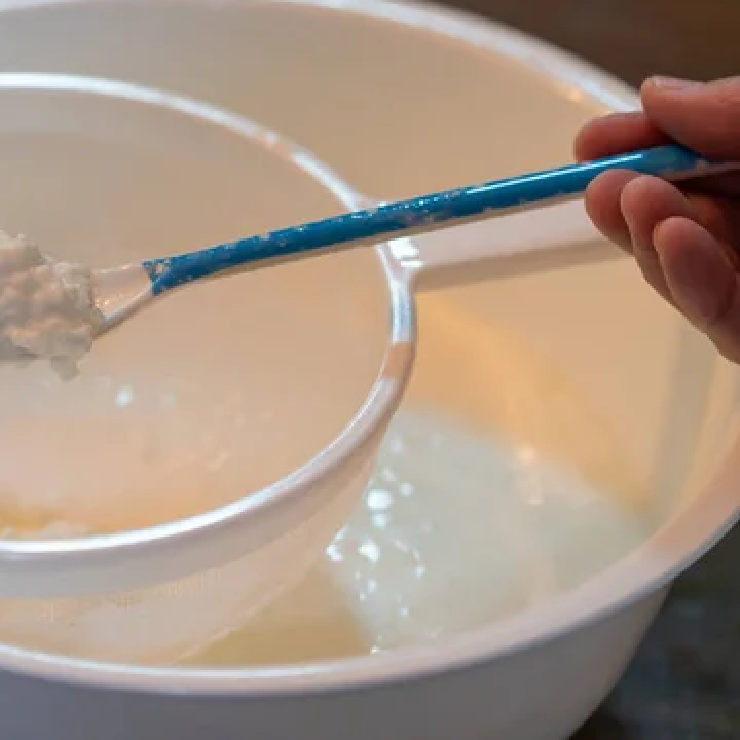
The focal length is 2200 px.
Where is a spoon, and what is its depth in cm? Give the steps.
Position in the image: (381, 225)
Opposite edges: (97, 292), (732, 163)
Apparent span = sqrt((732 - 97)^2 + (292 - 163)^2) = 648 px
True span ≈ 14.2 cm
Distance = focal length * true span / apparent span = 2200 * 14.2 / 648 = 48.2 cm
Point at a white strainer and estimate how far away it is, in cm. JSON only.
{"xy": [9, 445], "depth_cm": 56.8}
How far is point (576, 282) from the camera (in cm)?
57.4
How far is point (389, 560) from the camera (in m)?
0.53
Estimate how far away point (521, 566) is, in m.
0.53
